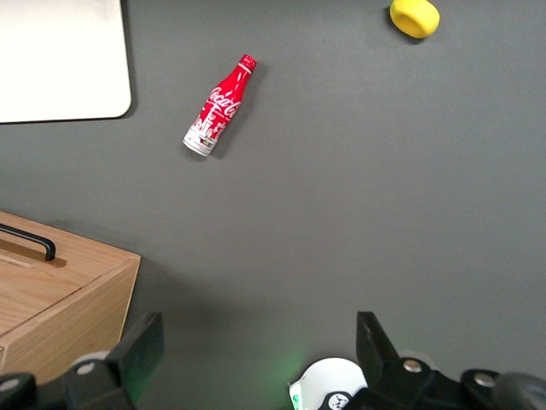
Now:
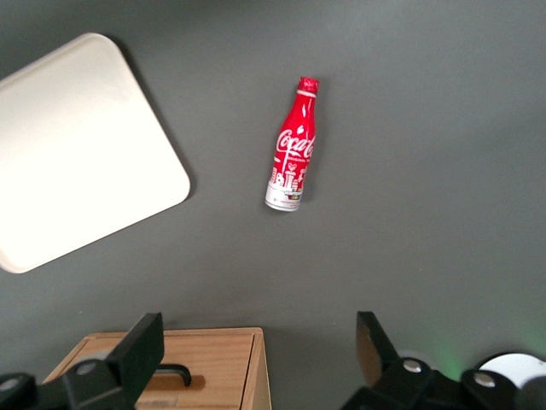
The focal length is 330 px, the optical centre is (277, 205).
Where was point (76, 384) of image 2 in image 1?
on the gripper
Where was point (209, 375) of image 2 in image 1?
[71, 262]
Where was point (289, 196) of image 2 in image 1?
[201, 140]
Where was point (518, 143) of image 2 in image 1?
[393, 174]
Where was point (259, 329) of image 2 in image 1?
[139, 256]
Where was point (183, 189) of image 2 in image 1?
[123, 107]
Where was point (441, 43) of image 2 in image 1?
[357, 75]
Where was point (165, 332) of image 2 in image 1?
[55, 229]
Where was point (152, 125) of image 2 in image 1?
[119, 47]
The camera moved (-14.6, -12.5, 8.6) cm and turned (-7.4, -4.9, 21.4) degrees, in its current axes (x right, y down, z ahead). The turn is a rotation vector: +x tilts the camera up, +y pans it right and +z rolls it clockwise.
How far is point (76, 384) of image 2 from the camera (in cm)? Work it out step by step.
Match in image 1: it moves with the camera, so can't triangulate
Depth by eye ~ 8.9 cm
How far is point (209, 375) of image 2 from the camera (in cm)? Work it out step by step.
Match in image 1: (71, 262)
Lens distortion: small
With the camera's turn undone = (71, 262) rotated by (7.4, 4.9, -21.4) degrees = (137, 279)
Shift in y = 279 - 375 = -96 px
Pixels from centre = 279 - 205 = 74 px
Depth = (focal length * move down - pixels from centre * move ahead) / shift = (330 * (-12.5) - 74 * 8.6) / (-96) = (-4125 - 636.4) / (-96) = -4761.4 / (-96) = 49.6 cm
